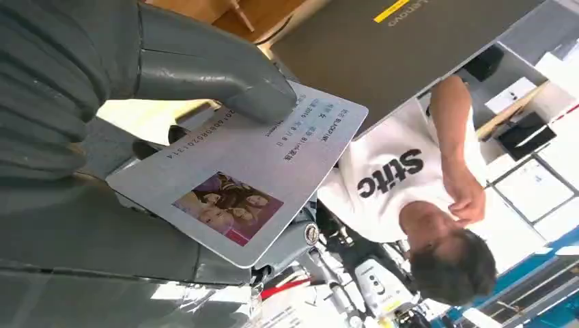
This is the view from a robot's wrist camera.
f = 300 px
Query: 3.6 m — is the spot at (360, 242) closer than that to the camera? (Y/N)
Result: Y
Query: In this picture, how far from the camera is the spot at (283, 61) (m)? Use a full sentence.
Result: The scene depth at the spot at (283, 61) is 0.47 m.
Query: From this vantage point, how far off is the spot at (343, 281) (m)? Use a full sentence.
Result: The range from the camera to the spot at (343, 281) is 2.36 m.
Query: How far is the spot at (283, 61) from the spot at (360, 242) (m)? Use a full sentence.
Result: The estimated distance from the spot at (360, 242) to the spot at (283, 61) is 2.04 m.
